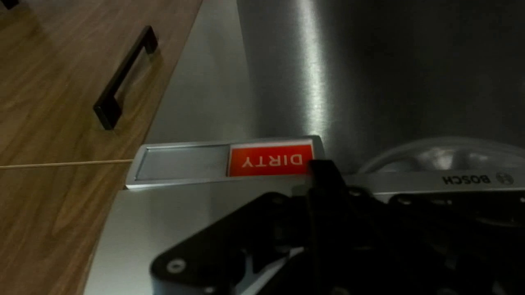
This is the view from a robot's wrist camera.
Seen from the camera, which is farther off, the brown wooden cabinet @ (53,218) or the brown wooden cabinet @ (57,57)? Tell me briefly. Farther: the brown wooden cabinet @ (57,57)
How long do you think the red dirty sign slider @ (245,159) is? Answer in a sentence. I'd guess 7.3 cm.
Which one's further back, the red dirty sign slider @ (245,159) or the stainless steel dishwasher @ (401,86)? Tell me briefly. The stainless steel dishwasher.
